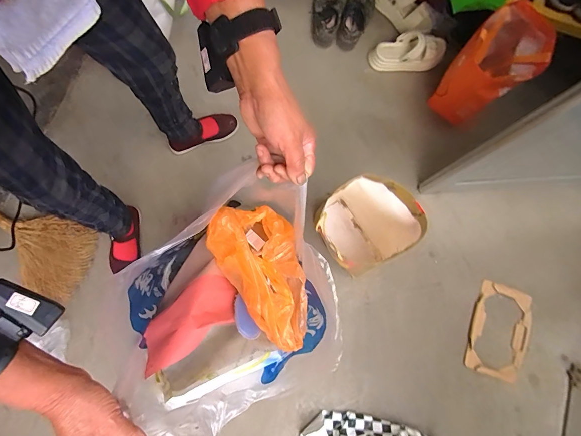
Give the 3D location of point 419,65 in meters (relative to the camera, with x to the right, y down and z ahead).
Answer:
(0.423, -0.510, 1.156)

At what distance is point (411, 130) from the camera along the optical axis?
1.137 m

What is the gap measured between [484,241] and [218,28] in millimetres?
1043

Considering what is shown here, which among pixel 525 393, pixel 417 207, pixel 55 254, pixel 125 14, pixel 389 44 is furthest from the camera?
pixel 389 44

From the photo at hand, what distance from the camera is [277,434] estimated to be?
0.895 metres

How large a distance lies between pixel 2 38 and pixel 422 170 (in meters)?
1.058

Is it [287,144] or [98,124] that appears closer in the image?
[287,144]

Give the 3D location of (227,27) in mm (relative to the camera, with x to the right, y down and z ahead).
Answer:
(-63, -184, 315)

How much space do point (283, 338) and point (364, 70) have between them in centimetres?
99.5

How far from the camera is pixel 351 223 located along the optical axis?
1055 millimetres

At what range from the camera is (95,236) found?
2.999 ft

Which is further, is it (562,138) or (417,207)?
(562,138)

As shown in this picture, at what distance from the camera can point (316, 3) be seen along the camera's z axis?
1.162m

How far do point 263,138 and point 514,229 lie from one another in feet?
3.361

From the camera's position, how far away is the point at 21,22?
293mm

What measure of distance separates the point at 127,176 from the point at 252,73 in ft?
2.748

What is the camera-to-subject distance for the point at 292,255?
611mm

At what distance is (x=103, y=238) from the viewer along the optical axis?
0.915 m

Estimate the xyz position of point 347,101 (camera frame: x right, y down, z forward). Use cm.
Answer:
(19.6, -41.3, 119.9)

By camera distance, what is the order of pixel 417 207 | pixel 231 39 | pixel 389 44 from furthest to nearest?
pixel 389 44 → pixel 417 207 → pixel 231 39

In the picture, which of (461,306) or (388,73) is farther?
(388,73)

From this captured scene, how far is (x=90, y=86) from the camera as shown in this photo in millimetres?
1056

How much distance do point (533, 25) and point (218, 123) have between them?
90.1 centimetres
